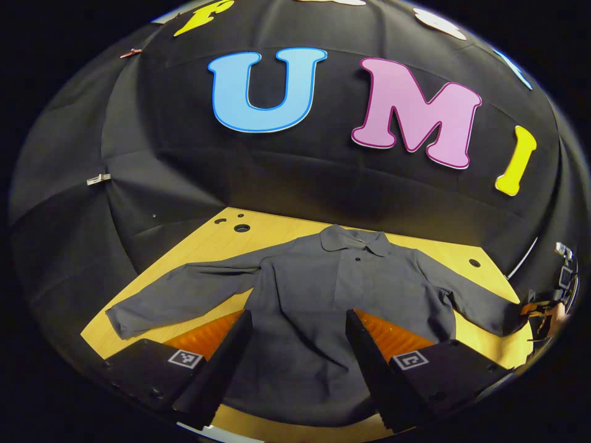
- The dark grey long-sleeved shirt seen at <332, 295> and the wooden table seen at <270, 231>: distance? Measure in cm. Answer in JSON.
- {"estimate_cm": 33.6}
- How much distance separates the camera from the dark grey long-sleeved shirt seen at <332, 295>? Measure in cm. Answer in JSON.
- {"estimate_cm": 38.7}
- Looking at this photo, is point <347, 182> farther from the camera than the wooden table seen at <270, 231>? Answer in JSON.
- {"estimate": false}
